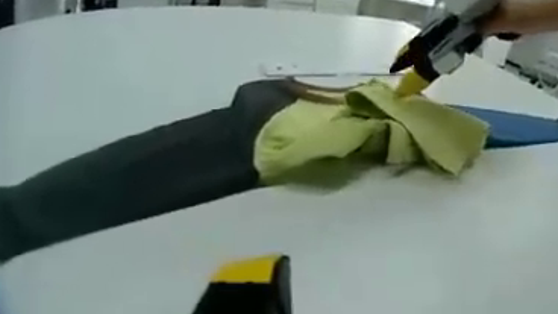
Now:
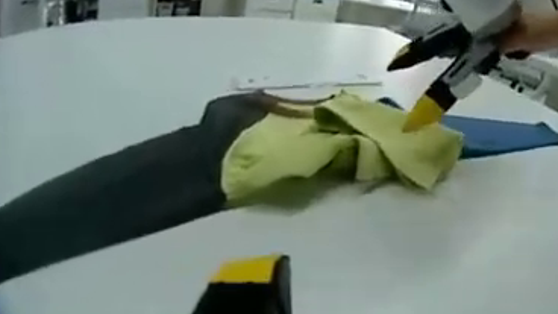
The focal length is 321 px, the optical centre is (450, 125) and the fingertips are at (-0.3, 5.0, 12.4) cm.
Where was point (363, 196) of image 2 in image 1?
[392, 179]
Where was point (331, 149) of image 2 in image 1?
[363, 133]
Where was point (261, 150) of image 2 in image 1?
[293, 133]
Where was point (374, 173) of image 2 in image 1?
[403, 157]
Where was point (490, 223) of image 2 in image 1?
[513, 210]
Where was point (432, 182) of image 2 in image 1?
[459, 168]
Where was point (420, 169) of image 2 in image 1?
[448, 155]
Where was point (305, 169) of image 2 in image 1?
[338, 150]
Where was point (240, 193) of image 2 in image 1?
[273, 171]
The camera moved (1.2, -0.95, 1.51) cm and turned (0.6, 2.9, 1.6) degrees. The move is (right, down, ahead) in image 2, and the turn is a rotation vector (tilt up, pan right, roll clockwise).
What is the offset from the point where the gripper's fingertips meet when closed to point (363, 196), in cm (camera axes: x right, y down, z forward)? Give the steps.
Match in image 1: (392, 179)
Lens distortion: too large to triangulate
Depth ~ 30.4 cm
Right of the camera ~ -8.7 cm
Down from the camera ~ 7.0 cm
Offset = (right, down, depth) - fingertips = (-8.7, 7.0, 30.4) - (-0.3, 5.0, 12.4) = (-8.4, 2.0, 18.0) cm
Between the fingers? no
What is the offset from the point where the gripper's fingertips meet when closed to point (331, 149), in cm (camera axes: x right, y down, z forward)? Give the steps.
Match in image 1: (363, 133)
Lens distortion: too large to triangulate
Depth ~ 29.3 cm
Right of the camera ~ -11.5 cm
Down from the camera ~ 2.3 cm
Offset = (right, down, depth) - fingertips = (-11.5, 2.3, 29.3) - (-0.3, 5.0, 12.4) = (-11.2, -2.7, 16.9) cm
Between the fingers? no
